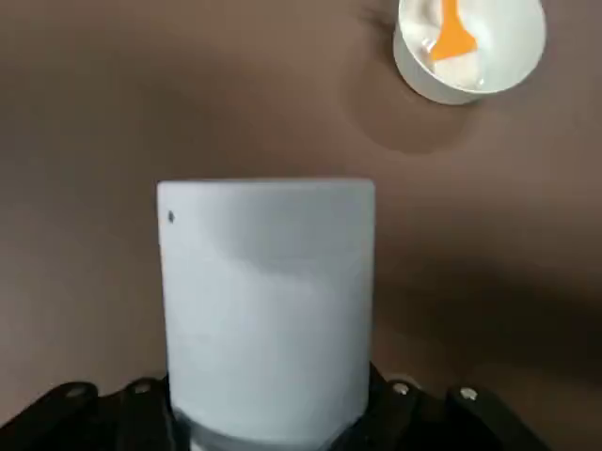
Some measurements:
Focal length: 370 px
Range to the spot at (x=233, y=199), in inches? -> 2.9
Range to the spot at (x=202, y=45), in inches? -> 12.0
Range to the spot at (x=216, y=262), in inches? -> 3.1
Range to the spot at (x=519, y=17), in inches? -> 11.6
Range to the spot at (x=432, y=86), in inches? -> 11.6
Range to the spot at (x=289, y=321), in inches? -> 3.2
